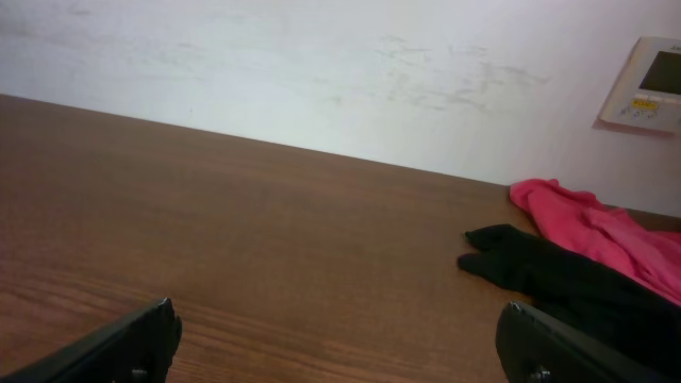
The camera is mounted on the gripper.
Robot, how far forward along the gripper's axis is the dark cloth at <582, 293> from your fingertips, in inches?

7.6 in

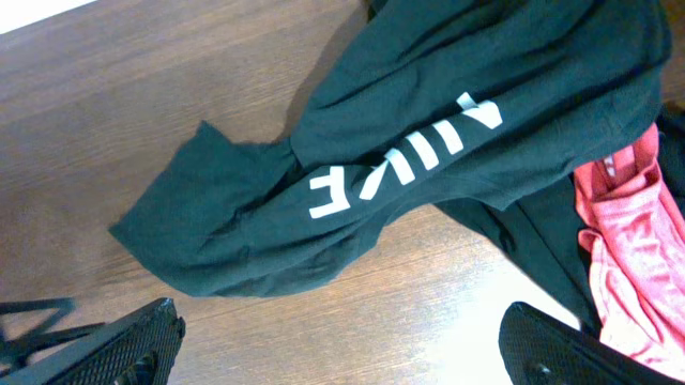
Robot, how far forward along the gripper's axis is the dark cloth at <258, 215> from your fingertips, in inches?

11.2 in

